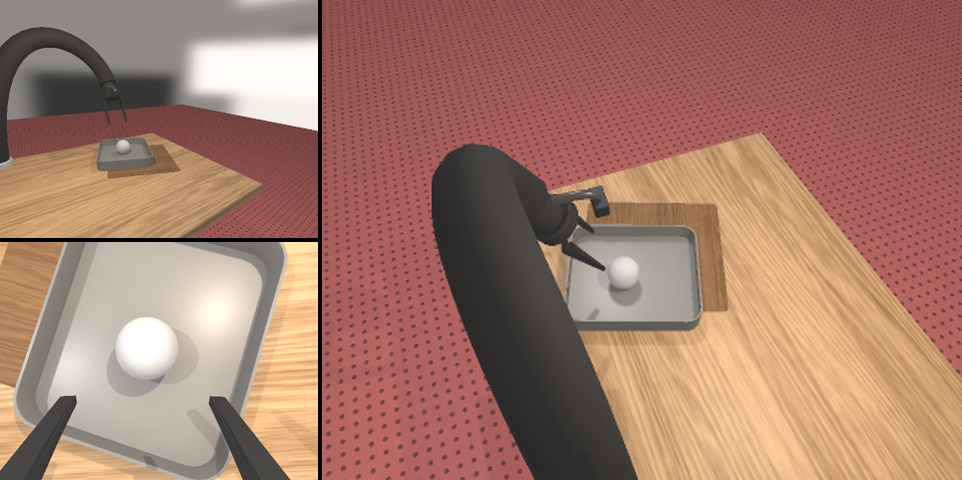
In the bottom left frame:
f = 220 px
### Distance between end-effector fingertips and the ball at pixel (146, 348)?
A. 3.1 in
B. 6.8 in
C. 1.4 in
A

